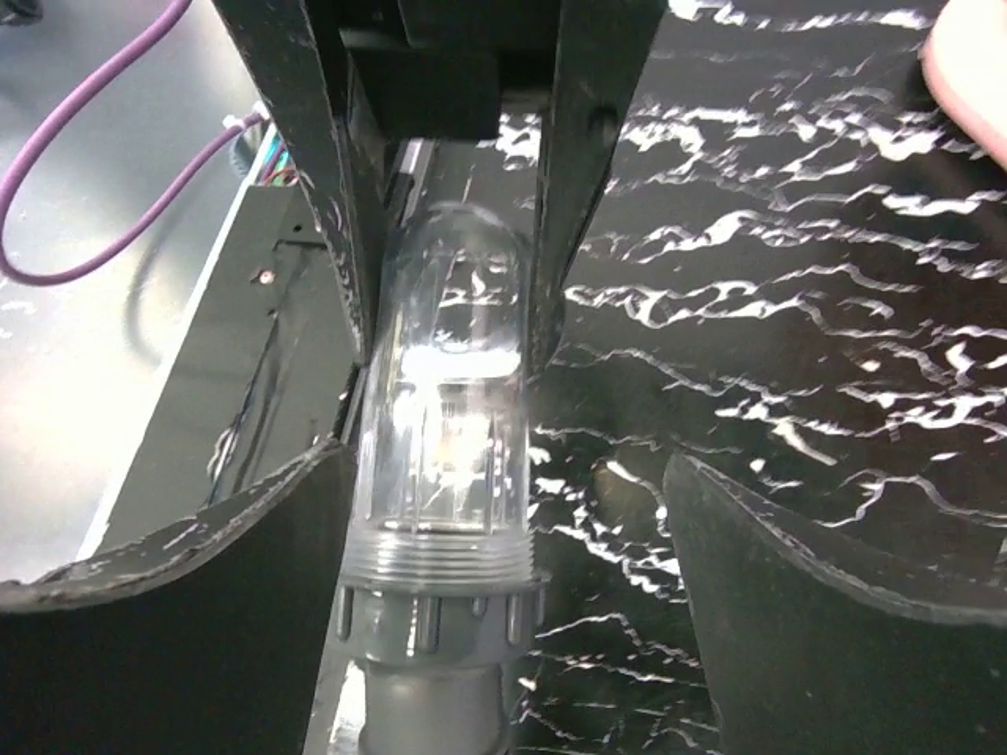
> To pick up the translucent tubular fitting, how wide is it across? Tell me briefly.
My estimate is 0.047 m.
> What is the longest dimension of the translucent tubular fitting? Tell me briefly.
It measures roughly 0.115 m.
